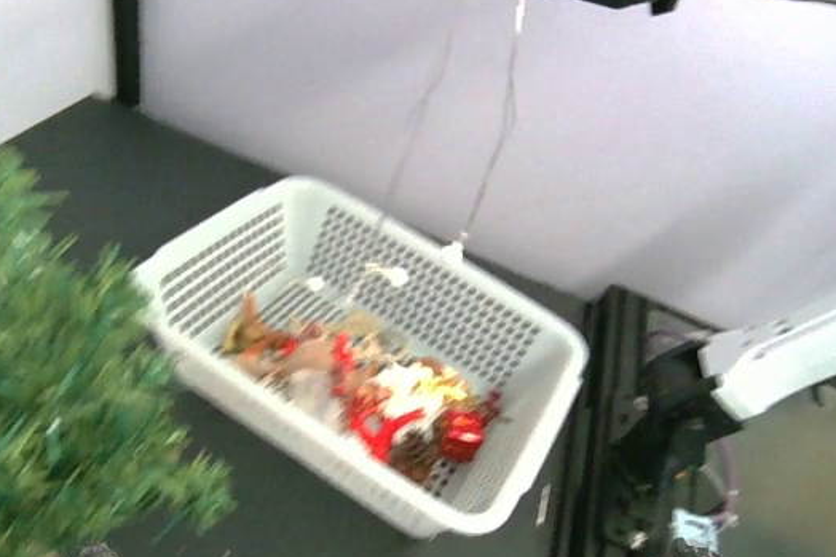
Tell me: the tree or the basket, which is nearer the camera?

the tree

